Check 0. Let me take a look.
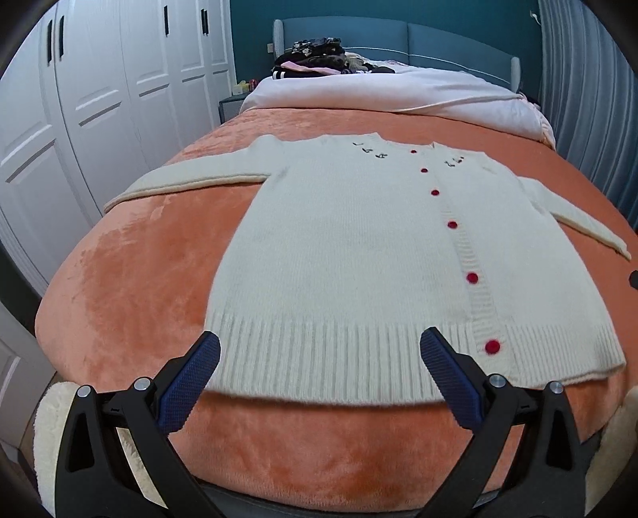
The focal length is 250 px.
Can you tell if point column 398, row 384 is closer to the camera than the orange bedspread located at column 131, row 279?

yes

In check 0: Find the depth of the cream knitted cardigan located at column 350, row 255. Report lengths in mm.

237 millimetres

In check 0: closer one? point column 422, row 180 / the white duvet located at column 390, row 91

point column 422, row 180

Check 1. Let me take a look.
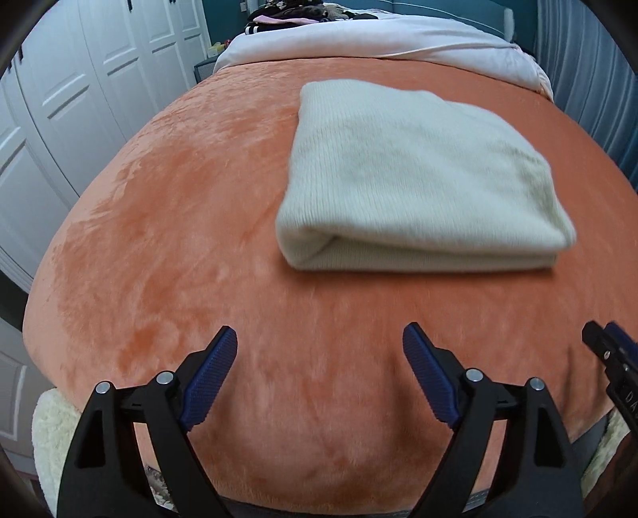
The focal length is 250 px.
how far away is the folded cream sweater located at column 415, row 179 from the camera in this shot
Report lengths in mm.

145 millimetres

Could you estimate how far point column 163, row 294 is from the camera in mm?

160 millimetres

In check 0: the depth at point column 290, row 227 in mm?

269 millimetres

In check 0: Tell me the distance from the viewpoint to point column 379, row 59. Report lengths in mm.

1256 millimetres

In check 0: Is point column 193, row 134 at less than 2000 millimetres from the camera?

yes

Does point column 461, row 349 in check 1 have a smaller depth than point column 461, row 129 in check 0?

yes

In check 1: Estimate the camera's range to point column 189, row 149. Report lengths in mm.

287 millimetres

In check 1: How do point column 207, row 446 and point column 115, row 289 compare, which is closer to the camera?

point column 207, row 446

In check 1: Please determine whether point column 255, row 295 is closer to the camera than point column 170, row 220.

yes

